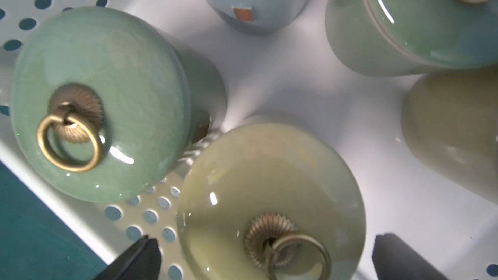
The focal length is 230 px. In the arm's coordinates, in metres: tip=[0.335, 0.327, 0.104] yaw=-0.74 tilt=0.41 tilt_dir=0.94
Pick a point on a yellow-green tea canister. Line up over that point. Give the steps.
Yellow-green tea canister: pixel (269, 199)
Spot straight below the gripper: (263, 256)
Offset right in the image ≈ 0.003 m
Offset up in the image ≈ 0.024 m
Image right, in the arm's axes = (cos(yaw), sin(yaw)) = (cos(-0.74), sin(-0.74)) = (0.738, -0.674)
Image up, in the arm's axes = (-sin(yaw), cos(yaw)) = (0.674, 0.738)
Move = offset right × image right + offset up × image up = 0.003 × (0.738, -0.674) + 0.024 × (0.674, 0.738) = (0.018, 0.016) m
Target = tip + move = (0.335, 0.327) + (0.018, 0.016) = (0.353, 0.343) m
Distance to move = √(0.018² + 0.016²) = 0.024 m
Lined up before the move (within 0.02 m)? 0.024 ≥ 0.02, so no
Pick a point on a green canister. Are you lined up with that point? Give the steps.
Green canister: pixel (99, 104)
Spot straight below the gripper: (263, 256)
Offset right in the image ≈ -0.062 m
Offset up in the image ≈ 0.057 m
Image right, in the arm's axes = (cos(yaw), sin(yaw)) = (cos(-0.74), sin(-0.74)) = (0.738, -0.674)
Image up, in the arm's axes = (-sin(yaw), cos(yaw)) = (0.674, 0.738)
Move = offset right × image right + offset up × image up = -0.062 × (0.738, -0.674) + 0.057 × (0.674, 0.738) = (-0.007, 0.084) m
Target = tip + move = (0.335, 0.327) + (-0.007, 0.084) = (0.328, 0.411) m
Distance to move = √((-0.007)² + 0.084²) = 0.084 m
Lined up (within 0.02 m)? 0.084 ≥ 0.02, so no
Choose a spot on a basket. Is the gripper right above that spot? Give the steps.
Basket: pixel (307, 86)
Spot straight below the gripper: (263, 256)
Offset right in the image ≈ 0.029 m
Offset up in the image ≈ 0.072 m
Image right, in the arm's axes = (cos(yaw), sin(yaw)) = (cos(-0.74), sin(-0.74)) = (0.738, -0.674)
Image up, in the arm's axes = (-sin(yaw), cos(yaw)) = (0.674, 0.738)
Move = offset right × image right + offset up × image up = 0.029 × (0.738, -0.674) + 0.072 × (0.674, 0.738) = (0.070, 0.034) m
Target = tip + move = (0.335, 0.327) + (0.070, 0.034) = (0.405, 0.361) m
Distance to move = √(0.070² + 0.034²) = 0.078 m
Lined up (within 0.02 m)? 0.078 ≥ 0.02, so no
